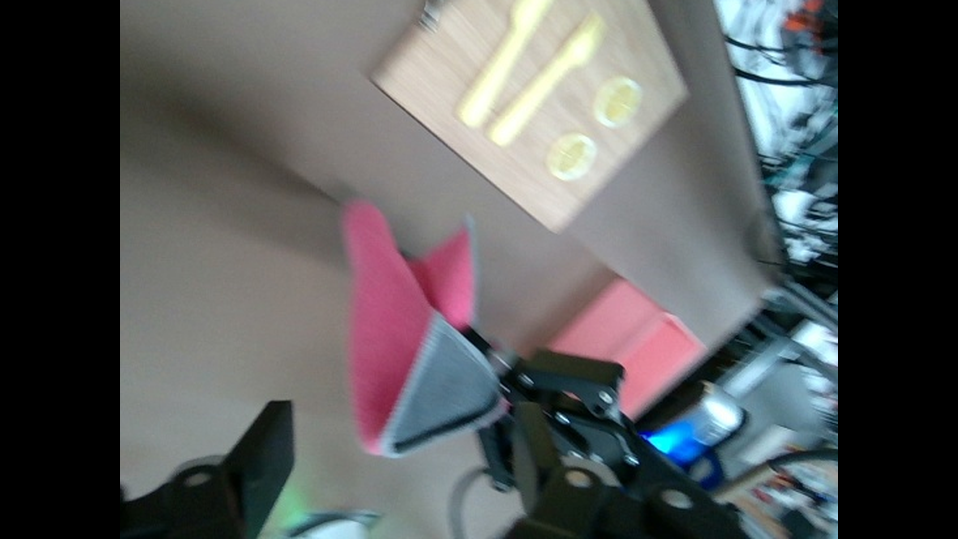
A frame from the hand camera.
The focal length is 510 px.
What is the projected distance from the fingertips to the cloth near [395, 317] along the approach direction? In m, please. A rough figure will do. 0.17 m
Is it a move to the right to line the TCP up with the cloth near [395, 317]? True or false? false
